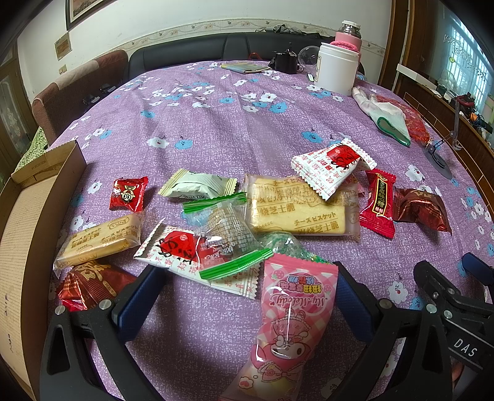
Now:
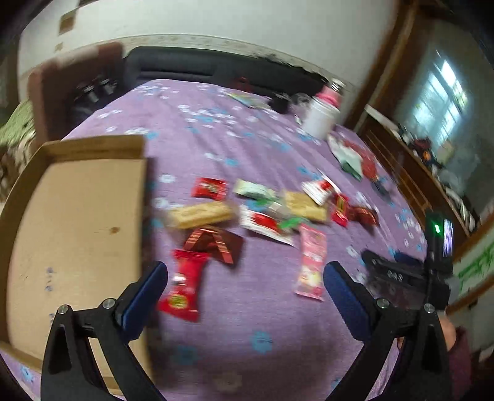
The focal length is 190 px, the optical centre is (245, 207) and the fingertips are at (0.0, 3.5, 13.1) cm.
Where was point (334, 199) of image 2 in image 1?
[366, 181]
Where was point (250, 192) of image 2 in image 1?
[183, 191]
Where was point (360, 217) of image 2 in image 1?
[416, 211]
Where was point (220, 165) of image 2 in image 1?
[162, 153]
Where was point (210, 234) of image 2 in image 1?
[72, 282]
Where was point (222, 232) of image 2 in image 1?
[99, 276]
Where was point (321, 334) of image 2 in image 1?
out of view
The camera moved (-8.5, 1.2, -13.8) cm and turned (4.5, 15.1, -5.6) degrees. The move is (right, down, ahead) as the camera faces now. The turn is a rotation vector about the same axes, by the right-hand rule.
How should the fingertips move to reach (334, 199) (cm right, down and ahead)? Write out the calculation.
Match in image 1: (366, 181)
Lens distortion: too large to triangulate
Depth by eye: about 30.8 cm
Right of the camera: about 15.5 cm
Down from the camera: about -1.4 cm
Offset = (right, down, depth) - fingertips = (15.5, -1.4, 30.8) - (0.0, 3.5, 13.1) = (15.5, -4.9, 17.7) cm
If I closed now, would that point be between the fingertips? no
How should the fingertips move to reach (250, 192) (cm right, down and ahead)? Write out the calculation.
Match in image 1: (183, 191)
Lens distortion: small
With the camera's turn undone = (183, 191) rotated by (-4.5, -15.1, 5.6) degrees = (123, 195)
Parallax in x = 123 - 250 = -127 px
Pixels from centre = 123 - 245 = -122 px
Depth = (focal length * move right - pixels from centre * move ahead) / parallax = (190 * (-8.5) - (-122) * (-13.8)) / (-127) = (-1615 - 1683.6) / (-127) = -3298.6 / (-127) = 26.0 cm
Right of the camera = (x - centre x) * depth / focal length = (250 - 245) * 26.0 / 190 = 0.7 cm
Down from the camera = (y - centre y) * depth / focal length = (192 - 207) * 26.0 / 190 = -2.1 cm
Offset = (right, down, depth) - fingertips = (0.7, -2.1, 26.0) - (0.0, 3.5, 13.1) = (0.7, -5.6, 12.9) cm
If I closed now, would that point be between the fingertips? no
